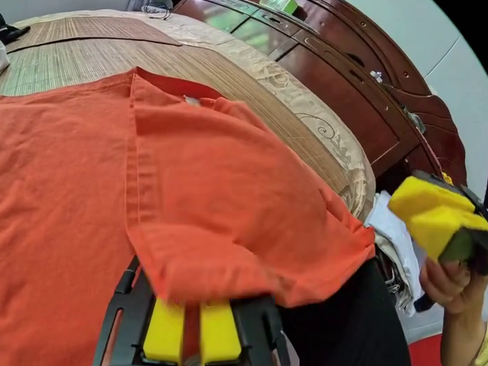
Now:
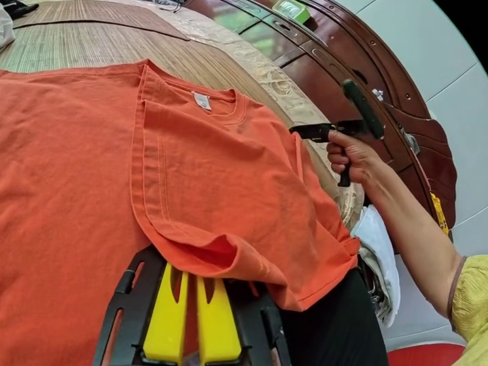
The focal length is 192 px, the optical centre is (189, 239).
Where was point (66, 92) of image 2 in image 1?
[61, 110]
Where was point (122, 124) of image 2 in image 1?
[116, 134]
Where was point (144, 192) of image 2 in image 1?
[138, 199]
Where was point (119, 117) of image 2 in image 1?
[114, 128]
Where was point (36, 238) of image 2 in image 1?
[40, 248]
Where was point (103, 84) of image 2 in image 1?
[96, 98]
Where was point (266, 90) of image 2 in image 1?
[264, 85]
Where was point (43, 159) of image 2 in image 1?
[43, 175]
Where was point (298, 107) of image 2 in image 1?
[297, 99]
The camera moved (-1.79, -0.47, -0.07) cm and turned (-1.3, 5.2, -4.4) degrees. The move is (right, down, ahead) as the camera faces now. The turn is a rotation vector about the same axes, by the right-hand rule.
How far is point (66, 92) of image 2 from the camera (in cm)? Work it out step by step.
In image 1: (61, 110)
Lens distortion: too large to triangulate
Depth ≈ 17.4 cm
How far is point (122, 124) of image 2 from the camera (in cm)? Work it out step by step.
In image 1: (116, 134)
Lens distortion: too large to triangulate
Depth ≈ 19.5 cm
